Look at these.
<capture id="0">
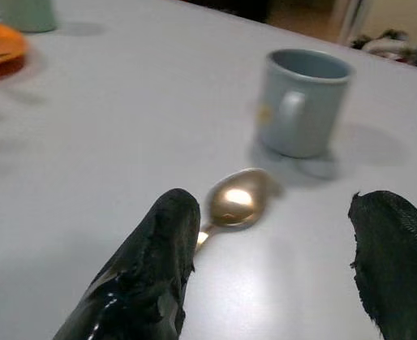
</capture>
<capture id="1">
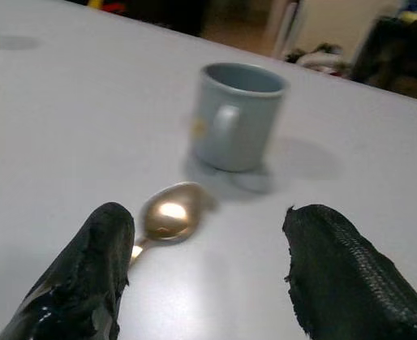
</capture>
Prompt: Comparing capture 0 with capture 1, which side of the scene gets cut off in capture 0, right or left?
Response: Right

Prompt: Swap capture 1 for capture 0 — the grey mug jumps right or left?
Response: Right

